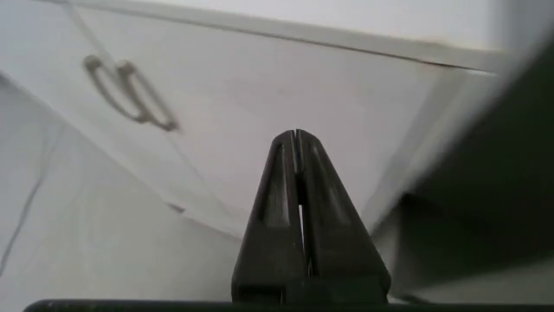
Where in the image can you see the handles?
(109, 87)

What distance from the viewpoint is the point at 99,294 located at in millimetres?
857

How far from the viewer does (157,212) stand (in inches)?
37.83

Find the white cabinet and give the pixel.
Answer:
[286, 87]

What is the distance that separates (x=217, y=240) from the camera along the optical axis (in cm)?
88.2

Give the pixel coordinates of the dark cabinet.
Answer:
(501,173)
